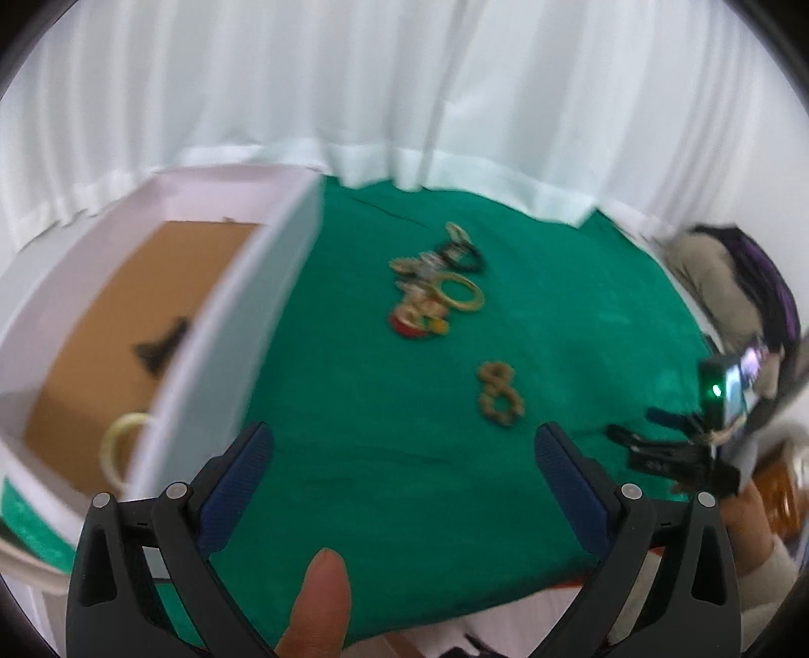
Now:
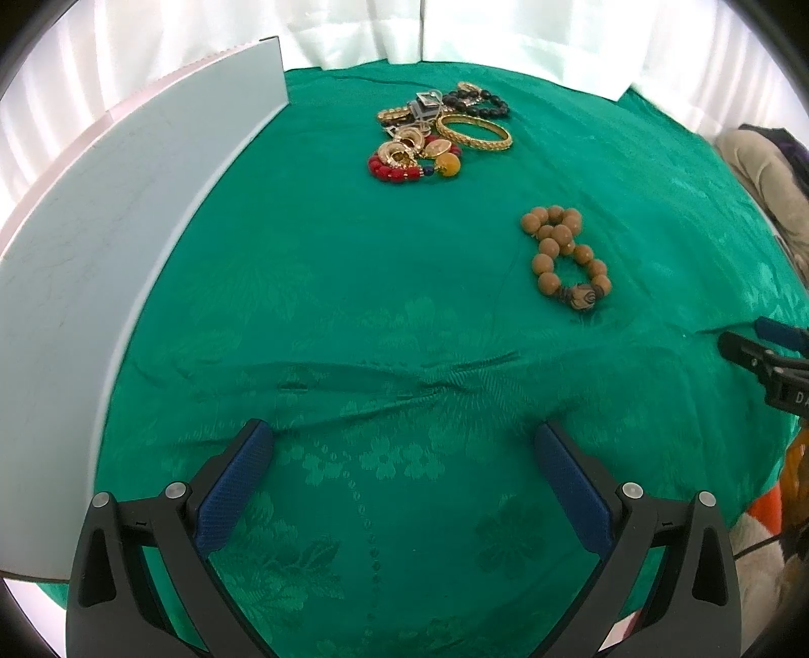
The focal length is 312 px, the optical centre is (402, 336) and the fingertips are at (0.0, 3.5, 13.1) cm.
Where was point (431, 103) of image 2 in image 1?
[430, 266]
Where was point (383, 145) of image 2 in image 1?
[398, 305]
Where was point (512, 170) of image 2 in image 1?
[478, 327]
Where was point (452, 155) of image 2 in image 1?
[442, 319]
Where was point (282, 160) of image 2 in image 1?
[327, 300]
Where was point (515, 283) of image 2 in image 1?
[468, 410]
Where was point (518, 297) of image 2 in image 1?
[468, 418]
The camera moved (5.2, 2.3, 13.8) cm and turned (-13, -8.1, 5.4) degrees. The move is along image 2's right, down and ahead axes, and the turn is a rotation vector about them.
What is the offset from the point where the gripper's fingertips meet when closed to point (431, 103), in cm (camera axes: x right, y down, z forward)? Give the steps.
Match in image 1: (430, 266)
Lens distortion: too large to triangulate
Estimated depth: about 22.4 cm
Right of the camera: about 2.5 cm
Down from the camera: about -21.1 cm
Offset = (right, down, depth) - fingertips = (2.5, -21.1, 22.4) - (0.0, 3.5, 13.1) = (2.5, -24.6, 9.3) cm
Between the fingers? no
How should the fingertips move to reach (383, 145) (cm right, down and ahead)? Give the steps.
Match in image 1: (398, 305)
Lens distortion: too large to triangulate
Estimated depth: about 19.0 cm
Right of the camera: about -1.4 cm
Down from the camera: about -13.4 cm
Offset = (right, down, depth) - fingertips = (-1.4, -13.4, 19.0) - (0.0, 3.5, 13.1) = (-1.4, -16.9, 5.9) cm
Between the fingers? no
